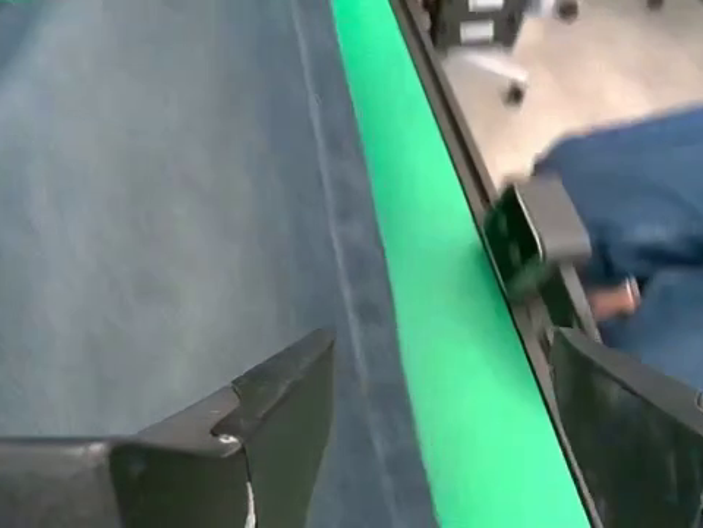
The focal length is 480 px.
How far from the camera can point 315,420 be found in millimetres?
88

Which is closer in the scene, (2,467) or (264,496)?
(2,467)

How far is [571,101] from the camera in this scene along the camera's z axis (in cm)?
152.1

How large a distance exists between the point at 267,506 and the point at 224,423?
0.56 inches

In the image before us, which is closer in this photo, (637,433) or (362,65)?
(637,433)

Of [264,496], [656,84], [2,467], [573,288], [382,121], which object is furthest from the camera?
[656,84]

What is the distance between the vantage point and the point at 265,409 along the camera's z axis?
0.223 feet

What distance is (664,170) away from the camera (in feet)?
1.54

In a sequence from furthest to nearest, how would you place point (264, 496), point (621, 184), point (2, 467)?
point (621, 184)
point (264, 496)
point (2, 467)

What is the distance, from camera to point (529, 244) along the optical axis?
21.0 cm

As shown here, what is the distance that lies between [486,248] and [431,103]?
0.12 m

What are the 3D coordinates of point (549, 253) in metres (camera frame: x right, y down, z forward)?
(0.087, -0.005, 0.201)

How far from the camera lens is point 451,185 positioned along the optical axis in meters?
0.29

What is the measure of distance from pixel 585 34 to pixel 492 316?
1.89 metres

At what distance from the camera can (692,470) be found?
5.8 cm

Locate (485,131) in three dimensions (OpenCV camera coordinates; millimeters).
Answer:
(418, -412, 1449)

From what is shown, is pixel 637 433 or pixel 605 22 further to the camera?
pixel 605 22

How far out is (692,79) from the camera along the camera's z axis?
1.60 meters

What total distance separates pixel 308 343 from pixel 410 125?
24.6cm

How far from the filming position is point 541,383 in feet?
0.74

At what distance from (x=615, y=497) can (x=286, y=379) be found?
0.06m

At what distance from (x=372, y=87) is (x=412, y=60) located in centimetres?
4.3

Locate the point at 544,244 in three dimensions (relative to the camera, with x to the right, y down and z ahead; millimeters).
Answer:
(85, -9, 202)
